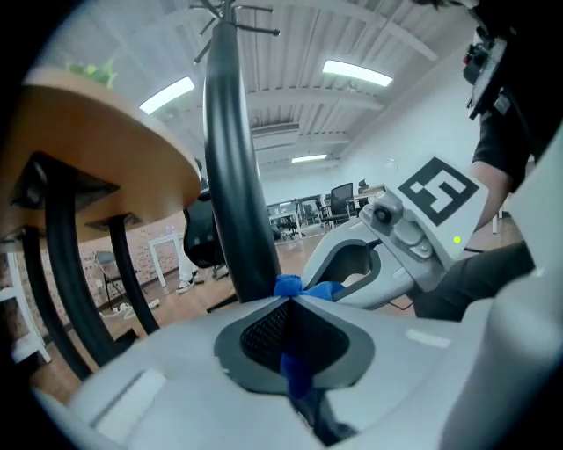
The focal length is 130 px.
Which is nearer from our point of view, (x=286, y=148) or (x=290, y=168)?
(x=286, y=148)

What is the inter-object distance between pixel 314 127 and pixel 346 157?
1.760 m

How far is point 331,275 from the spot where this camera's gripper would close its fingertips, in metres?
0.059

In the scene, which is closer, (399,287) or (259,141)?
(399,287)

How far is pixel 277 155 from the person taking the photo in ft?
14.143

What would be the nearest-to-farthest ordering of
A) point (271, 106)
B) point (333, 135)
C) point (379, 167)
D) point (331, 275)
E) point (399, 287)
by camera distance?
point (399, 287) < point (331, 275) < point (271, 106) < point (379, 167) < point (333, 135)

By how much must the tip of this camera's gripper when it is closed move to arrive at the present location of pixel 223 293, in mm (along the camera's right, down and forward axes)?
(-682, 628, 1131)

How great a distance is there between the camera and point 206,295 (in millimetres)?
1243

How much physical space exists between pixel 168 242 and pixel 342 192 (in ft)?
10.777

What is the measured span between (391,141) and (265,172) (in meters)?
4.240

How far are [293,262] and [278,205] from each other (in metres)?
3.582

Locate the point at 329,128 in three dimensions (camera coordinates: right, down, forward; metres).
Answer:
(1.344, -3.201, 3.503)

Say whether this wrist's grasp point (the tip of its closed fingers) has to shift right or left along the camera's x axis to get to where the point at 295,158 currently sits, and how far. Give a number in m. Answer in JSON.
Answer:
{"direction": "right", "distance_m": 0.280}

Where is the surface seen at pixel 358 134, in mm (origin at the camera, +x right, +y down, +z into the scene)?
(2221, -2950, 3314)

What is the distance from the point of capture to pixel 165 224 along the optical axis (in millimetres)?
2723

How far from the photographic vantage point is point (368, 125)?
9.193 feet

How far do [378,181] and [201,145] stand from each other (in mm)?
4957

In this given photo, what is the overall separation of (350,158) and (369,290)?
17.204 ft

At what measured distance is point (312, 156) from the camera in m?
4.323

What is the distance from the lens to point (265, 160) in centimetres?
455.6

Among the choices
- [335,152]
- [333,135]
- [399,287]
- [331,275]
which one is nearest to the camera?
[399,287]

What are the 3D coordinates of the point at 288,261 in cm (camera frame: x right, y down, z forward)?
(1.9, 50.1, 203.7)

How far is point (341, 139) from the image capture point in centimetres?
380.5

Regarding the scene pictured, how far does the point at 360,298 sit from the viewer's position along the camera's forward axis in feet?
0.338

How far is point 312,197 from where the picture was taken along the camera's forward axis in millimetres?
5147

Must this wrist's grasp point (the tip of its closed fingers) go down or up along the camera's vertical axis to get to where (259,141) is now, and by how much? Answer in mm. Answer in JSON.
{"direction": "up", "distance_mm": 2430}
